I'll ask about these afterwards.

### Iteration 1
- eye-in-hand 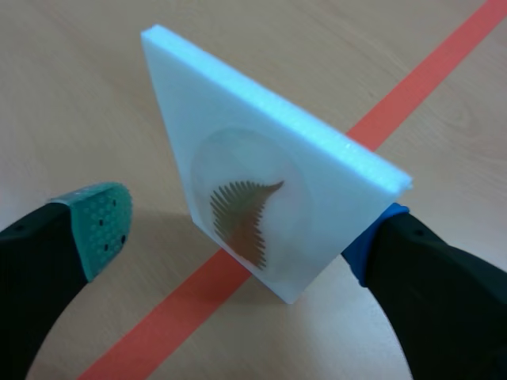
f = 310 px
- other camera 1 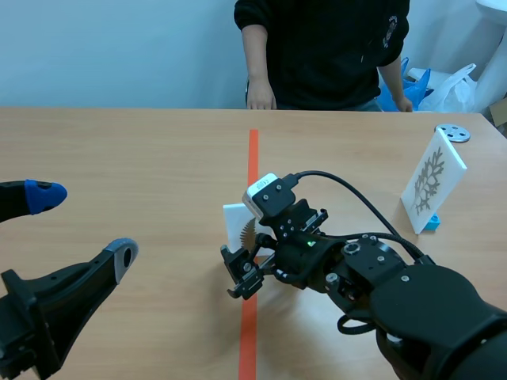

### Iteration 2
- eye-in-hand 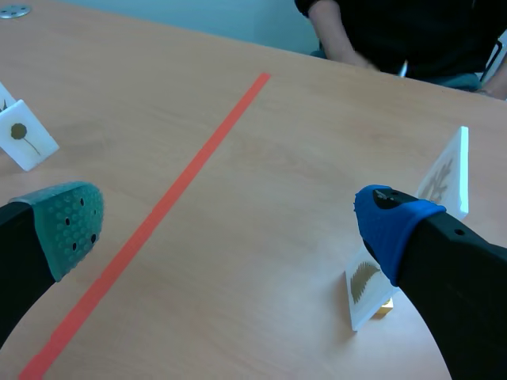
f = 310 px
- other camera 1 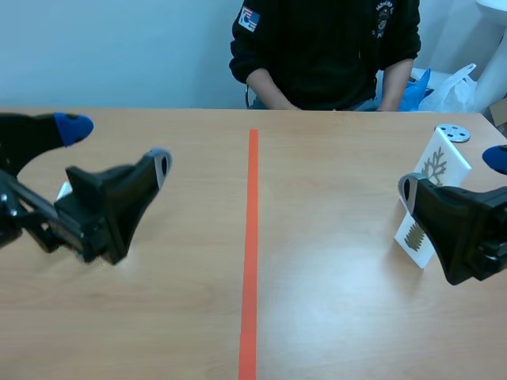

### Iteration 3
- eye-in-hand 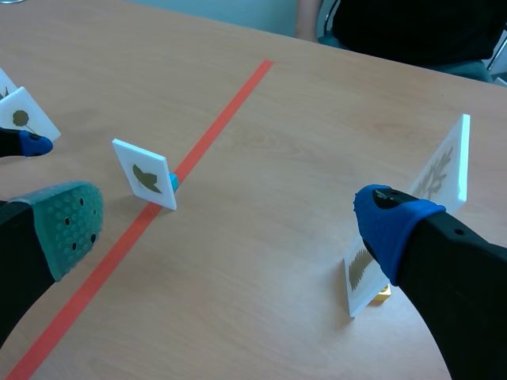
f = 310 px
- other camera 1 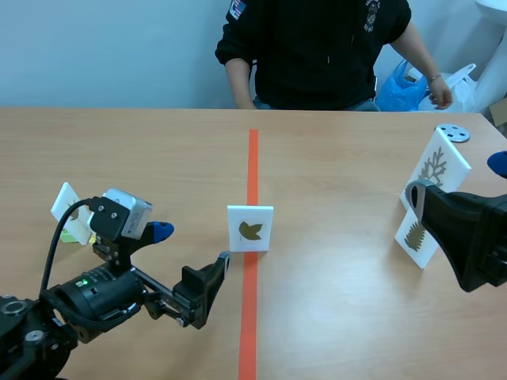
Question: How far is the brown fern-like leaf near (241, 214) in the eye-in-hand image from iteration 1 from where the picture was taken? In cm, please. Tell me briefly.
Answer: Its depth is about 11.3 centimetres.

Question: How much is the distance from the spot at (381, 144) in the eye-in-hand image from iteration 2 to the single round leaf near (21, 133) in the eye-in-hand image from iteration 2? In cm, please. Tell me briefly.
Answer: Just about 50.7 centimetres.

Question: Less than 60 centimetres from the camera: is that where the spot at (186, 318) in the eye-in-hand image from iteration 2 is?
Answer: Yes

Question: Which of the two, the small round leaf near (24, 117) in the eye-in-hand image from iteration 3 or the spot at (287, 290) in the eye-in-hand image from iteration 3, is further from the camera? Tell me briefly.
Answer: Looks like the small round leaf near (24, 117) in the eye-in-hand image from iteration 3.

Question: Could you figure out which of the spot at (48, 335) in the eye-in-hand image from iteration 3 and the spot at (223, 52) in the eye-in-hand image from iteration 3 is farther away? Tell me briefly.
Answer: Probably the spot at (223, 52) in the eye-in-hand image from iteration 3.

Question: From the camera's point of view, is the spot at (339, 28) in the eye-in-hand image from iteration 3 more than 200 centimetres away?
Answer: No

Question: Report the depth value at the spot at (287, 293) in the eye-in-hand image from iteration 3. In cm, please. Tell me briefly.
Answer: Looks like 33.1 centimetres.

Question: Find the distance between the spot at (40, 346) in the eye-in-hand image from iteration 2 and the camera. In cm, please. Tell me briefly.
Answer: It's about 29.8 centimetres away.

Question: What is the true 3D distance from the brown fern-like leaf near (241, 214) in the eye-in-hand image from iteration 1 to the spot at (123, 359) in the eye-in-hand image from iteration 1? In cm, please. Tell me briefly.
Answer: Somewhere around 9.0 centimetres.

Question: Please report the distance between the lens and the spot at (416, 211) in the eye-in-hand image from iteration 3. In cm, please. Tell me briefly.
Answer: Roughly 8.5 centimetres from the viewpoint.

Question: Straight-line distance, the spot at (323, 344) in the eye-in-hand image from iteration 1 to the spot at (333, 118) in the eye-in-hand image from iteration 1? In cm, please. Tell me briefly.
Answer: They're about 13.5 centimetres apart.

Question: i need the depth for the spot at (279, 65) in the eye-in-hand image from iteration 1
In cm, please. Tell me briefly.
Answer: Around 22.1 centimetres.

